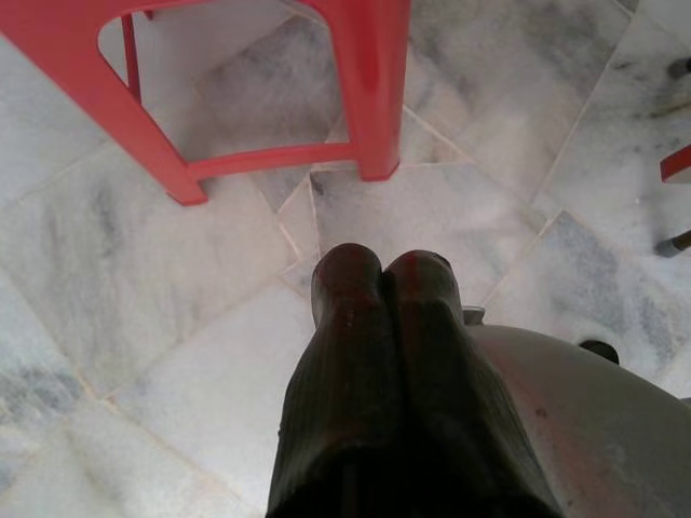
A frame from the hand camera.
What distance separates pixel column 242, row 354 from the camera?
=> 64.0 cm
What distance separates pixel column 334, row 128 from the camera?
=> 65.3 cm
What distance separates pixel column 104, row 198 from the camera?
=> 65.2 cm
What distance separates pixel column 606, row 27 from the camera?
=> 66.9 cm
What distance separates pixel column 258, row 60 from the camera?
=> 66.1 cm
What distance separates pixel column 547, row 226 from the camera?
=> 64.9 cm
